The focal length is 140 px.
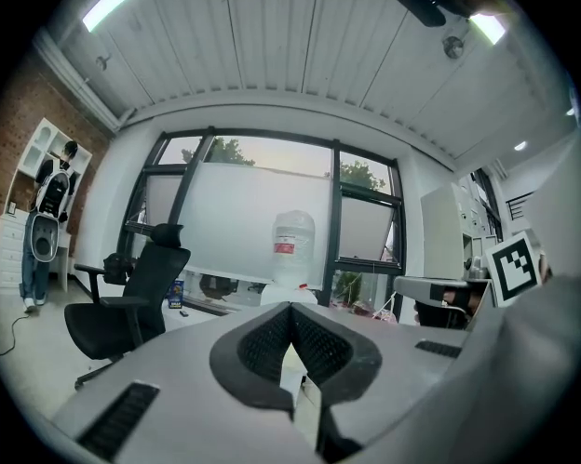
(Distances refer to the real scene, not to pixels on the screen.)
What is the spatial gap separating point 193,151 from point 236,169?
77.1 centimetres

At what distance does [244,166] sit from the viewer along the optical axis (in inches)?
59.70

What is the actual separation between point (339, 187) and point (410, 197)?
923mm

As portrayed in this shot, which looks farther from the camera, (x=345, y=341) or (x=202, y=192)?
(x=202, y=192)

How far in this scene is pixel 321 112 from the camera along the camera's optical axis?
1303 millimetres

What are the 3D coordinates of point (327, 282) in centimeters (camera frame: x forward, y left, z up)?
(126.7, -34.8, -47.8)

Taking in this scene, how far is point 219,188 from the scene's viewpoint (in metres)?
1.446

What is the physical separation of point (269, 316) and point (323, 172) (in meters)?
1.739

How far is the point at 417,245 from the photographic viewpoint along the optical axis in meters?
1.199

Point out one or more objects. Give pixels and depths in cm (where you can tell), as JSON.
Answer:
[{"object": "black office chair", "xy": [133, 295]}, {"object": "wide window", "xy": [227, 219]}, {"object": "white water dispenser", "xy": [285, 295]}, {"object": "upturned bottle", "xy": [293, 240], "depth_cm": 78.8}]

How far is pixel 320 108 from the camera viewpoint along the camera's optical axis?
51.09 inches

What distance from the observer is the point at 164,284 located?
0.697 meters

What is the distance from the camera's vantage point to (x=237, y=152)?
1573mm

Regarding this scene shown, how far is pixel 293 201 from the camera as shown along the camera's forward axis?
1.470m

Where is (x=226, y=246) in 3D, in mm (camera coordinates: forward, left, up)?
(1345, 643, -150)

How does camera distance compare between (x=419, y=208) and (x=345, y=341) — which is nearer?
(x=345, y=341)

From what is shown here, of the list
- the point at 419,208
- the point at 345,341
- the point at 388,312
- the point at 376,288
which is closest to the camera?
the point at 345,341

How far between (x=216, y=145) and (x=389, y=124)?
2309 millimetres
